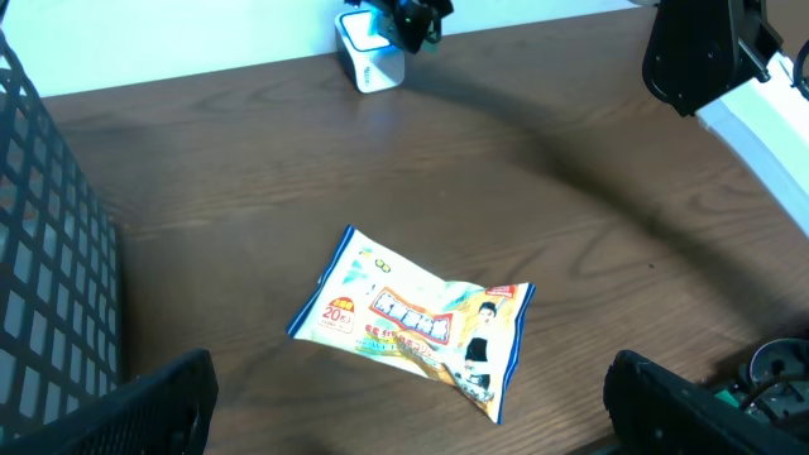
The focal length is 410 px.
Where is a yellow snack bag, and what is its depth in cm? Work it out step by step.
Location: (434, 326)
Endpoints: (323, 273), (517, 354)
Size in pixels = sqrt((517 - 323)**2 + (354 - 273)**2) = 210 px
Actual size ~ 21.9 cm
Distance = focal length * actual size / size in pixels = 410 * 21.9 / 210 = 42.8 cm
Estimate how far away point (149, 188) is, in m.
0.523
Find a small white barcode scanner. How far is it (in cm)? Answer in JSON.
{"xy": [372, 58], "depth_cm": 64.4}
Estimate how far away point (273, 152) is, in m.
0.580
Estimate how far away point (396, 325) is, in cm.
41.8
